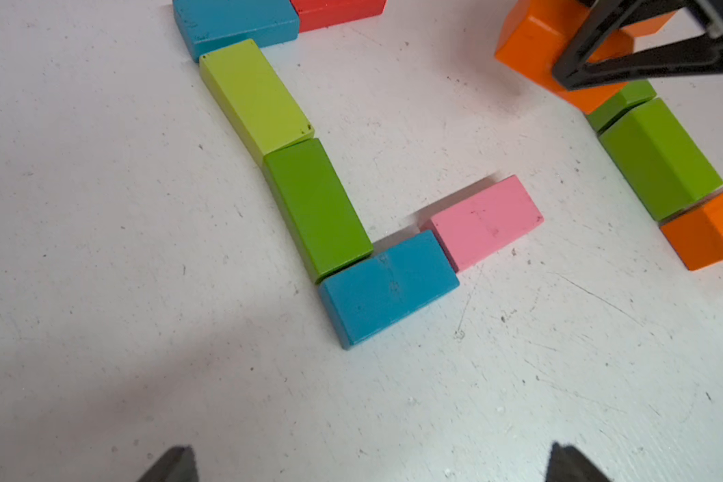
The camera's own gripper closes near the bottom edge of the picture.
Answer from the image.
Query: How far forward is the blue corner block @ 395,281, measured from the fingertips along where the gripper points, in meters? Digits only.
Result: 0.109
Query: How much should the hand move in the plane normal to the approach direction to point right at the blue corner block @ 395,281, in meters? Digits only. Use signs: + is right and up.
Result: [0.012, -0.031]
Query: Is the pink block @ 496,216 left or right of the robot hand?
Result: right
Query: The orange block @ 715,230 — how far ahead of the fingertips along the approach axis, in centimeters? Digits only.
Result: 16.1
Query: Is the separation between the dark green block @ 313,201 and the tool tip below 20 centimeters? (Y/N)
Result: Y
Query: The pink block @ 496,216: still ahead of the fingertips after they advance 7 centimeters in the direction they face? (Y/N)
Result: Y
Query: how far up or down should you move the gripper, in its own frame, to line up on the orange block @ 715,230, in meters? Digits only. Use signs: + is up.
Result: -0.035
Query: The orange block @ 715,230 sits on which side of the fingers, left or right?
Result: right
